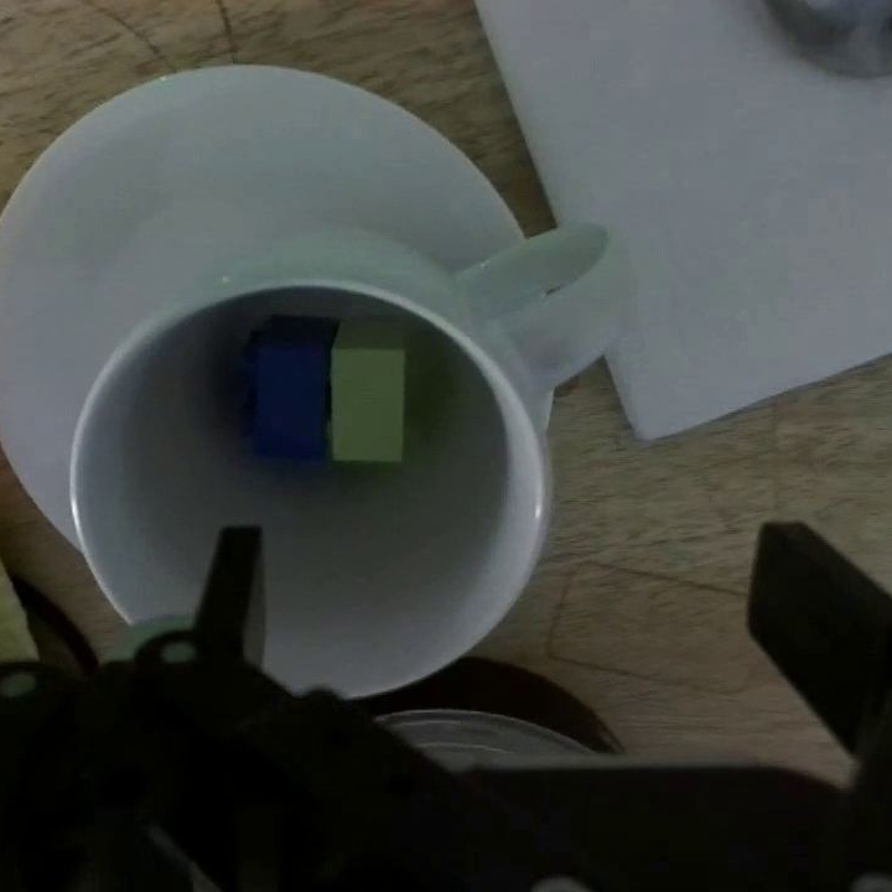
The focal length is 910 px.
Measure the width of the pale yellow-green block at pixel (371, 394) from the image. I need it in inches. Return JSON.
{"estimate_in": 0.8}
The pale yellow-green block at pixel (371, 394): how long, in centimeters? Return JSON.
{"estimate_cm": 3.8}
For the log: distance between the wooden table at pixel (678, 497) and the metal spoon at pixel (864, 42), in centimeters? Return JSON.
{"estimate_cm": 13.6}
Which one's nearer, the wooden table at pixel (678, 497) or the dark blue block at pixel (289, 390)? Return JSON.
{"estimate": "dark blue block"}
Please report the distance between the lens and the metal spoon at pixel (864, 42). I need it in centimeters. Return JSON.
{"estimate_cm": 22.4}
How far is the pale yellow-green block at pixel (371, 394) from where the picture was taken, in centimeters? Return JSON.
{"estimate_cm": 23.7}
